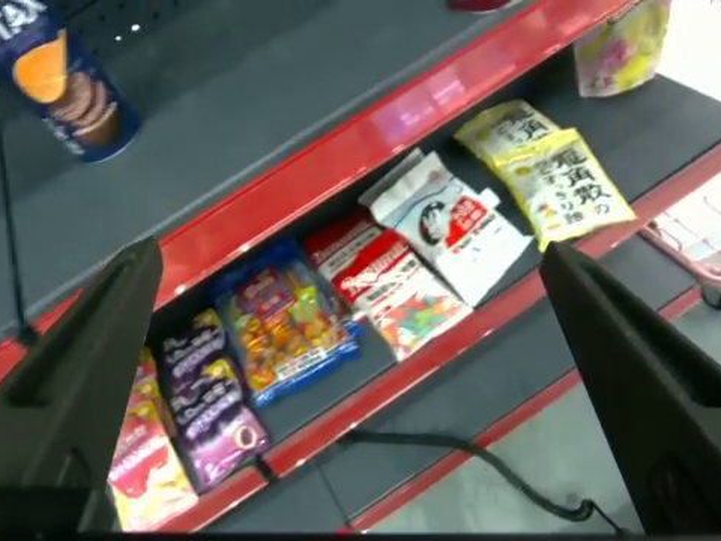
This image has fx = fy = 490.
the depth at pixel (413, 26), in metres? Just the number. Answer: 0.390
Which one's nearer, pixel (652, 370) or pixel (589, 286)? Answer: pixel (652, 370)
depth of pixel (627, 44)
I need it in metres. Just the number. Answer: 0.811
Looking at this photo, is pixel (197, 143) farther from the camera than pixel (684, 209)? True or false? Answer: false
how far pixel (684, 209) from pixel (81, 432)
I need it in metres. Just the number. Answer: 1.412
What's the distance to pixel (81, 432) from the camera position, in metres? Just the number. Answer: 0.077
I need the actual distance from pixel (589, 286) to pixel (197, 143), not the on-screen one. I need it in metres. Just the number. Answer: 0.340
